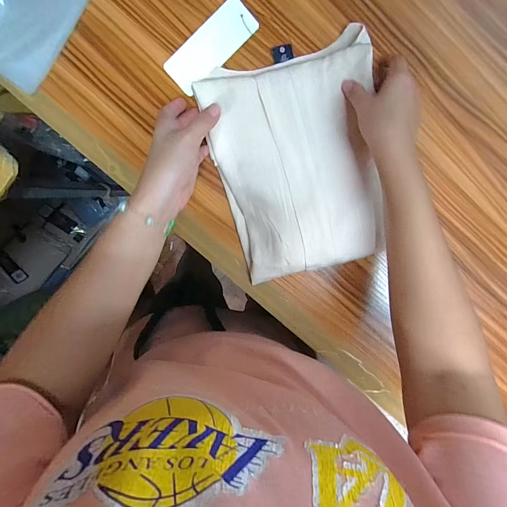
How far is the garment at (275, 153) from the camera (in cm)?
36.8
